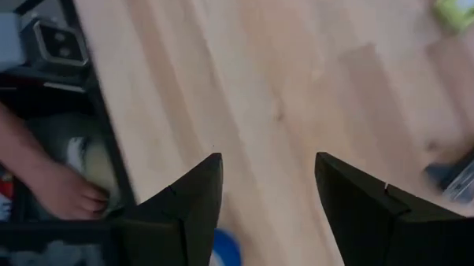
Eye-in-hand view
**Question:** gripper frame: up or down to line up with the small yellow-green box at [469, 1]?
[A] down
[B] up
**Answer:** B

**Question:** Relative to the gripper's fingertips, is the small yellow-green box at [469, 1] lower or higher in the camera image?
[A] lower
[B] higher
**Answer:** B

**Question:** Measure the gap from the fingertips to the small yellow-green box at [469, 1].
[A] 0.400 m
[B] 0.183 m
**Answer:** B

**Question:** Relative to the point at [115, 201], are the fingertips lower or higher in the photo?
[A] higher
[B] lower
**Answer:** A

